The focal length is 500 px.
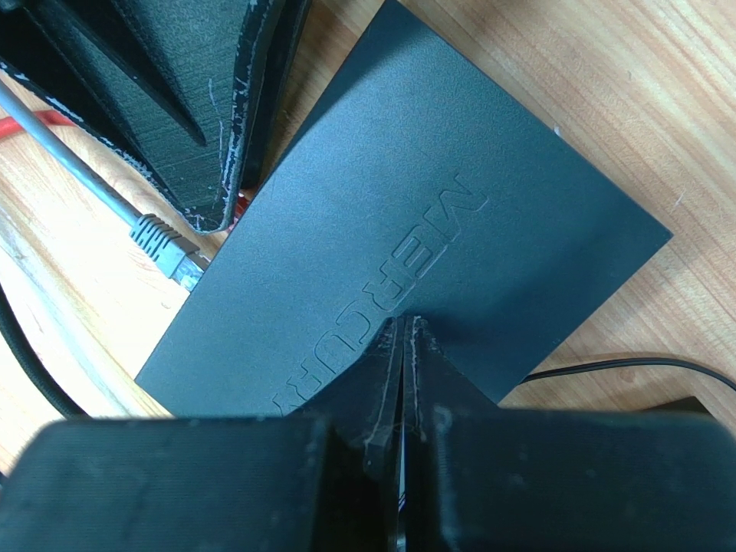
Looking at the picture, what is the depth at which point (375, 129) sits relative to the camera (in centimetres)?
14.0

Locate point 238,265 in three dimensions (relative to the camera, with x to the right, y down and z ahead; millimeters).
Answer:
(-41, -3, 163)

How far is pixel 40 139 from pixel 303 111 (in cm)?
9.6

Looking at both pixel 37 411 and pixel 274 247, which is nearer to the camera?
pixel 274 247

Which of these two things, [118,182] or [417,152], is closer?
[417,152]

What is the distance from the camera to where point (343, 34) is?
162 millimetres

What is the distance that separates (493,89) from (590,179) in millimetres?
35

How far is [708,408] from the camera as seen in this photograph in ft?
0.51

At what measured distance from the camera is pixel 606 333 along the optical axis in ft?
0.52

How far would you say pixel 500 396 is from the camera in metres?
0.15

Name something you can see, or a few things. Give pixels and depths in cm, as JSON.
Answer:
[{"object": "grey plug", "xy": [163, 244], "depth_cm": 18.0}]

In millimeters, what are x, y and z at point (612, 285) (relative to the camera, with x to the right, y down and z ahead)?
(68, 3, 132)

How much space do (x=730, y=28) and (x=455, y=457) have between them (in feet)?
0.52

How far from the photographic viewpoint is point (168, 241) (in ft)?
0.59

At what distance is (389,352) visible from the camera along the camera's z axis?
4.53 inches

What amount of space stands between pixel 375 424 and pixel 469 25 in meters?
0.13

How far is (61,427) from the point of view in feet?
0.12

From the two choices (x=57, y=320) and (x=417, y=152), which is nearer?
(x=417, y=152)
